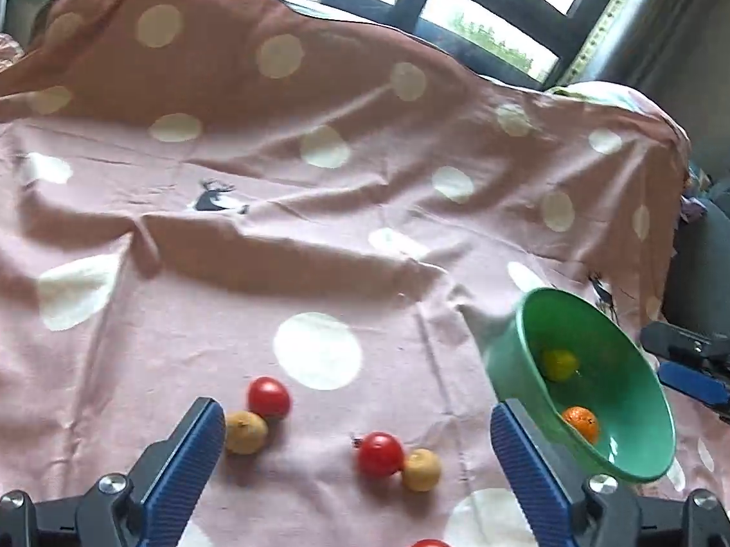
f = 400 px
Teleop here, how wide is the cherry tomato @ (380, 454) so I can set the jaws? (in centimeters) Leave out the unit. 2.8
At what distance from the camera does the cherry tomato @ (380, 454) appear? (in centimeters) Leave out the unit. 22.6
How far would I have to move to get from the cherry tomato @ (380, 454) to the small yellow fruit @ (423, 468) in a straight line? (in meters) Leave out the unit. 0.030
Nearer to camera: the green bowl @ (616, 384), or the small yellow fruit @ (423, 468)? small yellow fruit
